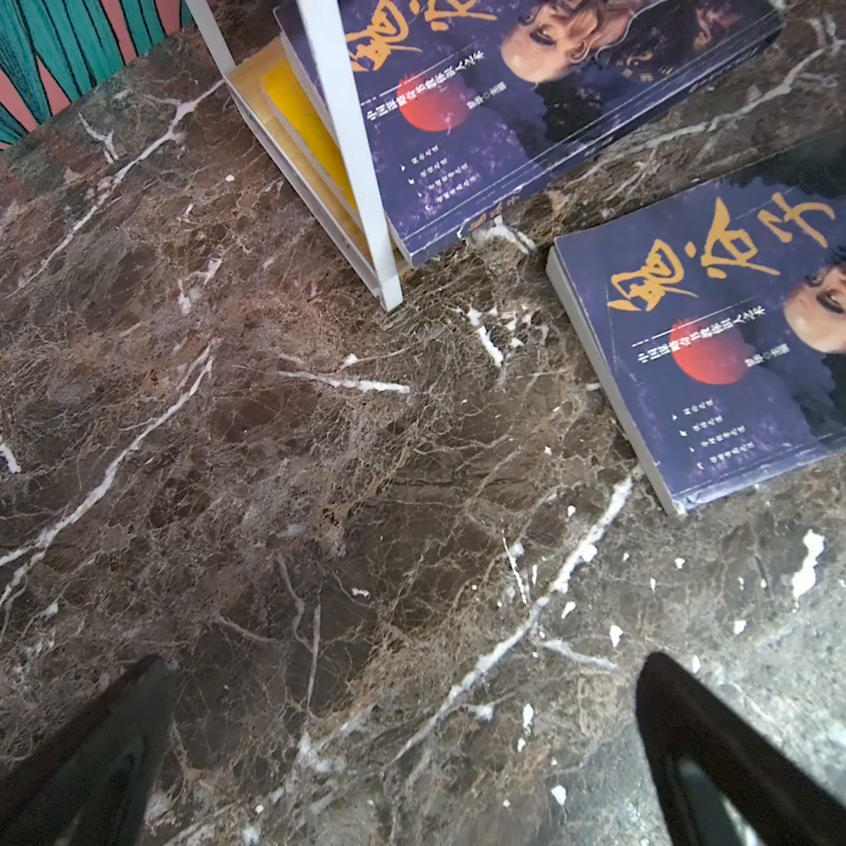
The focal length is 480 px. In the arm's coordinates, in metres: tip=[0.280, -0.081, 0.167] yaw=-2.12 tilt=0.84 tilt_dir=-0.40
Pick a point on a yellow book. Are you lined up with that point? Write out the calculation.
Yellow book: pixel (288, 98)
Spot straight below the gripper: (452, 631)
Gap right in the image ~ -0.083 m
Gap up in the image ~ 0.283 m
Image right, in the arm's axes = (cos(yaw), sin(yaw)) = (cos(-2.12), sin(-2.12)) = (-0.522, -0.853)
Image up, in the arm's axes = (-sin(yaw), cos(yaw)) = (0.853, -0.522)
Move = gap right * image right + gap up * image up = -0.083 * (-0.522, -0.853) + 0.283 * (0.853, -0.522) = (0.285, -0.077) m
New position = tip + move = (0.280, -0.081) + (0.285, -0.077) = (0.565, -0.158) m
Distance to move = sqrt(0.285**2 + (-0.077)**2) = 0.295 m
Lined up (within 0.02 m)? 0.295 >= 0.02, so no
